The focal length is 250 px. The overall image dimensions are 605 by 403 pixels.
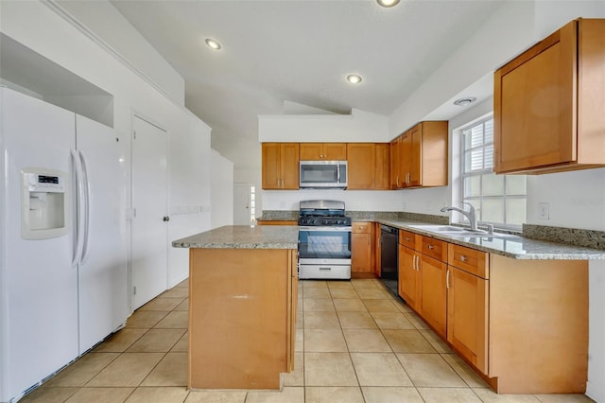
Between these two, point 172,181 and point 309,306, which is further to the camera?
point 172,181

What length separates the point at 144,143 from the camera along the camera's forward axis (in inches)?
108

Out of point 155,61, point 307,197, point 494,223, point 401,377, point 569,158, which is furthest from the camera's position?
point 307,197

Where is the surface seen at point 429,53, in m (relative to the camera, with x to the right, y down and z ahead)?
(1.17, -1.36, 2.31)

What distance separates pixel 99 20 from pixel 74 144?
130 cm

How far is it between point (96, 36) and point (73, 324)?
2.22 metres

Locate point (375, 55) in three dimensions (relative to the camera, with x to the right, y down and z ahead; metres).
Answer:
(0.73, -1.46, 2.51)

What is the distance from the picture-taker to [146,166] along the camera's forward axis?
2.79 m

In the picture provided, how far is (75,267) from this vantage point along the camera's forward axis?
1.68 m

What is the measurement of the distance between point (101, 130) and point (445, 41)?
287 centimetres

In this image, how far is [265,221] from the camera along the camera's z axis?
3.99 m

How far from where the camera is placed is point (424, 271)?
2287 millimetres

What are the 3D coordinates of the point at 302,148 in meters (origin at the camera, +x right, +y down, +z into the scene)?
(-0.01, -0.85, 4.01)

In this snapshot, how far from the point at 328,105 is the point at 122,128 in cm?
287

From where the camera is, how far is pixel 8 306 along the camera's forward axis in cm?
132

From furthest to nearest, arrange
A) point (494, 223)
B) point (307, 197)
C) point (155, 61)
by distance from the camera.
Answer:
point (307, 197), point (155, 61), point (494, 223)

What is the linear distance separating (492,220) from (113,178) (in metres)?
3.41

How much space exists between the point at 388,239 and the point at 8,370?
3269 mm

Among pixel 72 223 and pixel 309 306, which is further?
pixel 309 306

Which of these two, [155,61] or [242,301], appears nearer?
[242,301]

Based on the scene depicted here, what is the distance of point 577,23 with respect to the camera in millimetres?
1257

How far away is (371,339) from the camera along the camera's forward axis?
211 centimetres

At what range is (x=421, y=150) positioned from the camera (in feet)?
9.86
